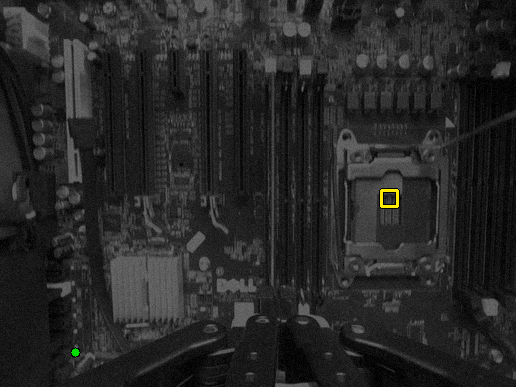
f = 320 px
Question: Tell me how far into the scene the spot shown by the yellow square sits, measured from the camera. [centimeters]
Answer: 20.6 cm.

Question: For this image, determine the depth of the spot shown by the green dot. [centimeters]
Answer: Maybe 21.8 cm.

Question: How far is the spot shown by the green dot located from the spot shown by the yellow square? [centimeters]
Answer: About 23.8 cm apart.

